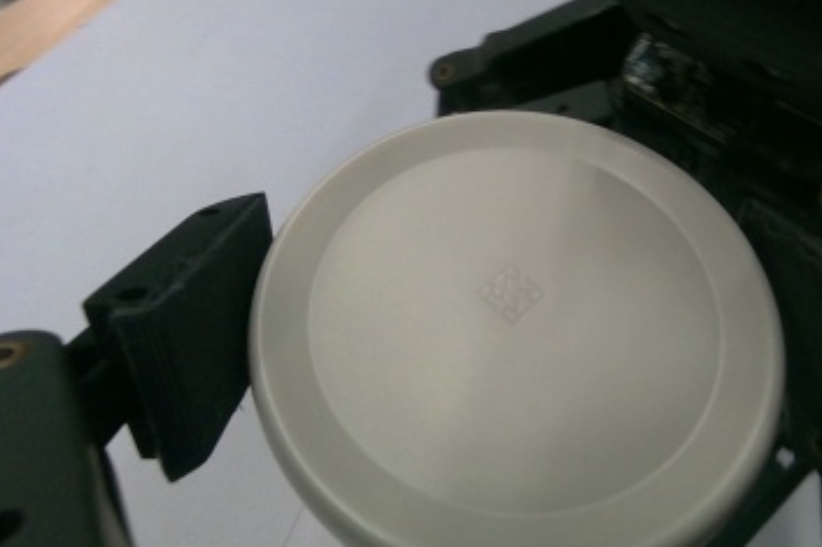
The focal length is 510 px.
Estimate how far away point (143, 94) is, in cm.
32.7
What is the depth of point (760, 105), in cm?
10.3
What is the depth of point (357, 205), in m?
0.089
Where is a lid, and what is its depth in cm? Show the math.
Pixel: (515, 343)
Edges: (252, 329), (778, 329)
Apparent size = 778 - 252 = 526 px
Actual size ≈ 8.1 cm
Depth = focal length * actual size / apparent size = 510 * 8.1 / 526 = 7.9 cm
